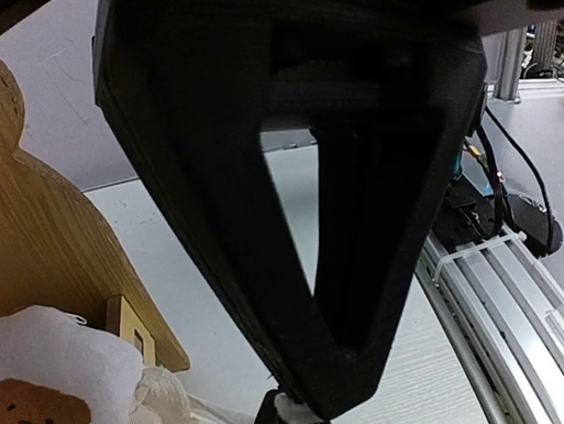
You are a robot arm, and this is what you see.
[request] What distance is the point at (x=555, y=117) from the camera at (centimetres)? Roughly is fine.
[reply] ~48cm
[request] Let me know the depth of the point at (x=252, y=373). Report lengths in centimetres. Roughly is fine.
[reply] ~26cm
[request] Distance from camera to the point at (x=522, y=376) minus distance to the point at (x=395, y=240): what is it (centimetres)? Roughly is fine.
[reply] ~14cm
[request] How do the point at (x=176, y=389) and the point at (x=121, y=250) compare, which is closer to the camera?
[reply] the point at (x=176, y=389)
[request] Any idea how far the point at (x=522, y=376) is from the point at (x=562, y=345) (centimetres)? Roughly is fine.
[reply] ~5cm
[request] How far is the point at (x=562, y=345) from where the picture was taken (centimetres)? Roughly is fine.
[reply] ~22cm
